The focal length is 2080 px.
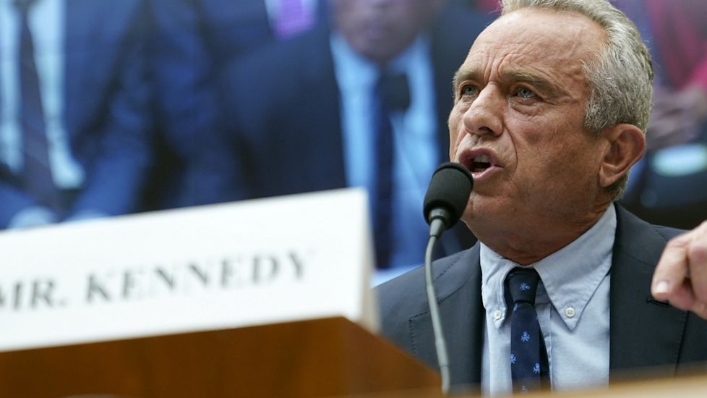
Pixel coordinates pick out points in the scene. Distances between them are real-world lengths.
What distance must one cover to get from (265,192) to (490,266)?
4.12 m

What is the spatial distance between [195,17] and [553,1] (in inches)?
171

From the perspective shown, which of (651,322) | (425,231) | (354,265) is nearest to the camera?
(354,265)

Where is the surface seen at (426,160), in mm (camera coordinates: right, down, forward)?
(272, -145, 7768)

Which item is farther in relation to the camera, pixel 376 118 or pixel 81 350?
pixel 376 118

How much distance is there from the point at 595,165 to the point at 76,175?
4590 millimetres

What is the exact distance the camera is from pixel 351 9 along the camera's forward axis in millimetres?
8203

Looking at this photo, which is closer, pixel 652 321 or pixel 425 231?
pixel 652 321

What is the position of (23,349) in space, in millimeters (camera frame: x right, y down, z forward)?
(-307, 140, 1938)

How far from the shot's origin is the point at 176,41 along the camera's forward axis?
8.63 metres

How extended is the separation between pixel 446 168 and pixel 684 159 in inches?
162

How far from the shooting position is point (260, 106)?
8394 millimetres

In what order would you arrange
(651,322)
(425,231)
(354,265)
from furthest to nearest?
1. (425,231)
2. (651,322)
3. (354,265)

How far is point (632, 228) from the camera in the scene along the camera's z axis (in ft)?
13.6

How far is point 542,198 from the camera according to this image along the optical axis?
4088mm

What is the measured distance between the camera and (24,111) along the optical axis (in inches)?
345

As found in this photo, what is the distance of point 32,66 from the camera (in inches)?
349

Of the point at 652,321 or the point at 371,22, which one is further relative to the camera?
the point at 371,22

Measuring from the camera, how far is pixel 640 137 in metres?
4.41

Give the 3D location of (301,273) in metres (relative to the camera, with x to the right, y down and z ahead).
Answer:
(-0.05, 0.07, 1.88)

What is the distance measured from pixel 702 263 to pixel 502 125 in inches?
64.9

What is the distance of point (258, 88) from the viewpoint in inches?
331

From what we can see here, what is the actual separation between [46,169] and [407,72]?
5.42 feet
